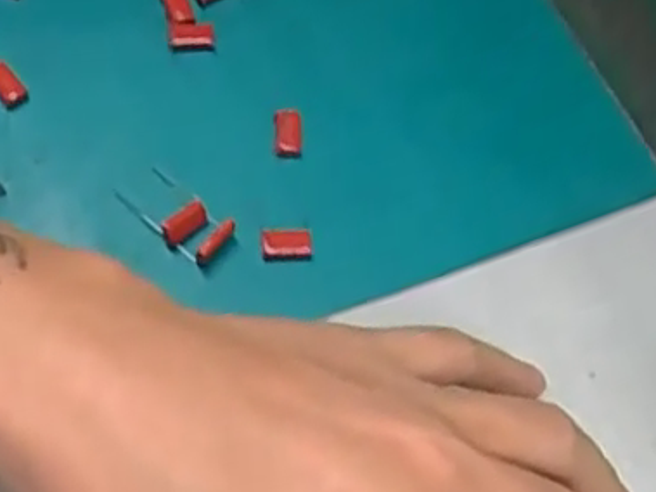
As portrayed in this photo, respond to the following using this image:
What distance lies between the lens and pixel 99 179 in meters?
0.336

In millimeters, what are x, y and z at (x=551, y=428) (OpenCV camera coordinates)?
(54, 45, 257)

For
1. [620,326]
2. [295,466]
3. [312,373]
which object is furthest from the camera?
[620,326]

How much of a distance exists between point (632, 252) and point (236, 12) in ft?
0.519

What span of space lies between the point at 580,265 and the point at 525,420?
0.096 m

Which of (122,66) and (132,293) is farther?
(122,66)

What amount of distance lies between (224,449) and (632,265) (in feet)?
0.603

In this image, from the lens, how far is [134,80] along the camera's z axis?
355 millimetres

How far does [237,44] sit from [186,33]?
1.9cm

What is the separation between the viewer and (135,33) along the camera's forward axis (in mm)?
362

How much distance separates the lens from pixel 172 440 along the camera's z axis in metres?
0.200

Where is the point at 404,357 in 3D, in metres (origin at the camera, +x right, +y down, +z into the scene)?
(0.019, 0.028, 0.261)

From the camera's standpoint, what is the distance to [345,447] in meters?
0.218

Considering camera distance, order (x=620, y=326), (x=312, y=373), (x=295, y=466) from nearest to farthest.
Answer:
(x=295, y=466)
(x=312, y=373)
(x=620, y=326)

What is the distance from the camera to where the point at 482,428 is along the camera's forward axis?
0.250 metres

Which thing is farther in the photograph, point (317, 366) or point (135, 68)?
point (135, 68)

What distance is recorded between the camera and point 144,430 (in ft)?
0.655

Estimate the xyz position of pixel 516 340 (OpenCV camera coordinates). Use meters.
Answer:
(0.058, 0.029, 0.322)

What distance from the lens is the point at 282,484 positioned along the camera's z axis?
206mm

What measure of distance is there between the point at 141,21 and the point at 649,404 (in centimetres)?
21.2

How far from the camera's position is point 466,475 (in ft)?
0.753

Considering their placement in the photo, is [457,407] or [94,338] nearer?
[94,338]

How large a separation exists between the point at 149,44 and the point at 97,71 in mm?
21
